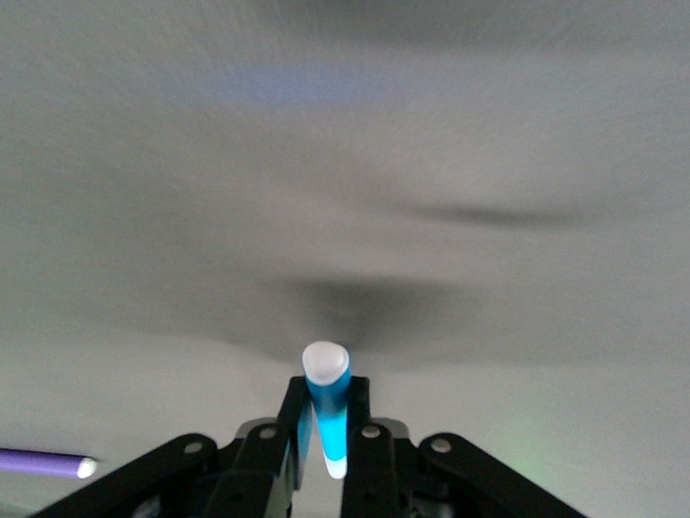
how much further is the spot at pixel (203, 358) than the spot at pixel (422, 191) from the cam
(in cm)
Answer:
7.7 cm.
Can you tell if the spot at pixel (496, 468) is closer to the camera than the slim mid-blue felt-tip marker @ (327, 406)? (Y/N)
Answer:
Y.
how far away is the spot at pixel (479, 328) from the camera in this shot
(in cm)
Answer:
14.8 cm.
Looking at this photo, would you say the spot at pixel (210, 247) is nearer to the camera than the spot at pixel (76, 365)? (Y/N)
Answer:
Y.
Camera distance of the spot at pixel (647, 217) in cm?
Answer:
10.6 cm.
